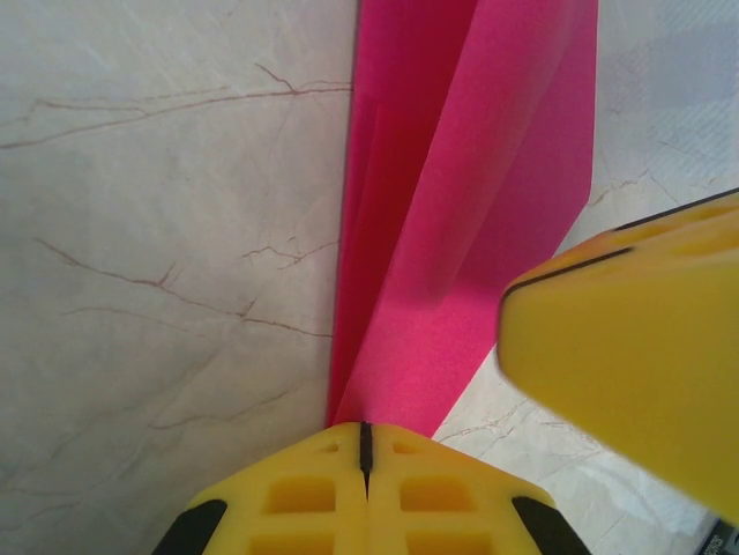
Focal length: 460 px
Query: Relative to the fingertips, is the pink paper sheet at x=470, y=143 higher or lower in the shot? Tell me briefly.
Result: The pink paper sheet at x=470, y=143 is higher in the shot.
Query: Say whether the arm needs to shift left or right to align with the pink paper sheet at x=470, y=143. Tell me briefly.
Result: My answer: right.
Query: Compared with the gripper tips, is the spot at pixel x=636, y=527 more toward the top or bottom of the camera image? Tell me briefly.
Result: The spot at pixel x=636, y=527 is nearer the bottom of the camera image than the gripper tips.
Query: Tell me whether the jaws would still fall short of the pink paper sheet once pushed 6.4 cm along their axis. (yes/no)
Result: No.
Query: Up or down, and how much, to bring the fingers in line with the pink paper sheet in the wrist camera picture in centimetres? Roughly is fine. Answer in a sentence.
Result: It's 5 cm up.
